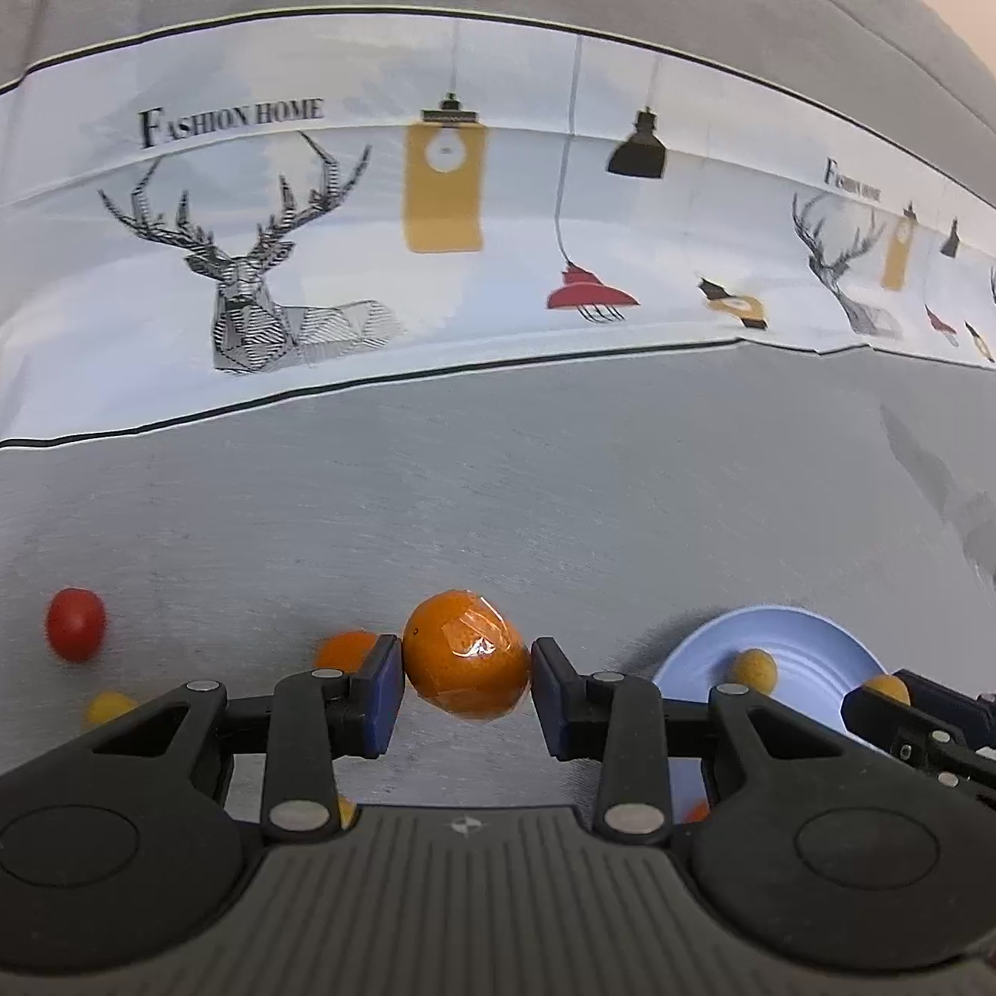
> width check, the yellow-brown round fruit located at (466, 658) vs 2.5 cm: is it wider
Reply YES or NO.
YES
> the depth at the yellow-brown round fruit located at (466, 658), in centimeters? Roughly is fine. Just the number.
14
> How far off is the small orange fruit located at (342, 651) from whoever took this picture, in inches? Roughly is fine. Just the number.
9
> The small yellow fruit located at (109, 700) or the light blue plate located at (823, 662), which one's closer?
small yellow fruit
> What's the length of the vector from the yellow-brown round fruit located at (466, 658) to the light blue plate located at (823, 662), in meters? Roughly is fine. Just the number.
0.25
